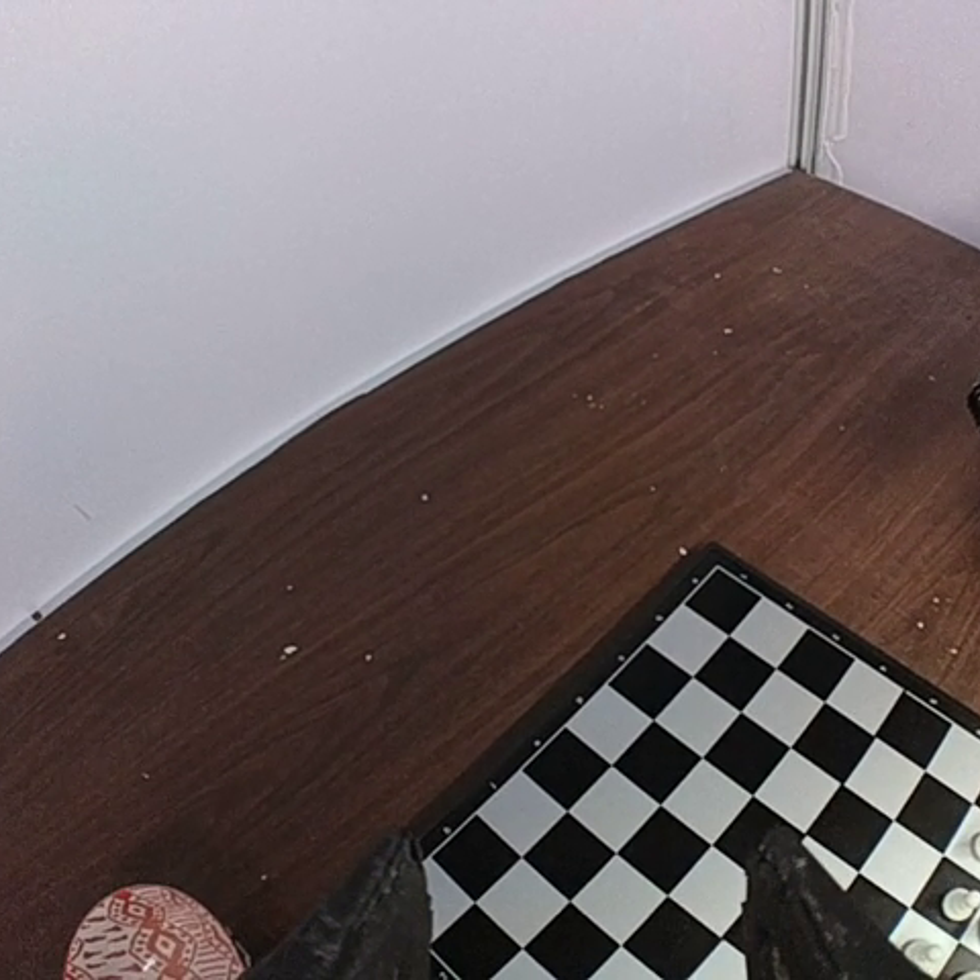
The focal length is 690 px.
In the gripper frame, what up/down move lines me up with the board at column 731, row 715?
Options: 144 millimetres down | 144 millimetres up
144 millimetres down
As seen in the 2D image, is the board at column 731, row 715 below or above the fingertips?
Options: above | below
above
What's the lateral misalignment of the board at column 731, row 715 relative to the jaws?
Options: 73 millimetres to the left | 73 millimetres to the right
73 millimetres to the right
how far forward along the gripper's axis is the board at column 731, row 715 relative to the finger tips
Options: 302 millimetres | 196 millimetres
196 millimetres
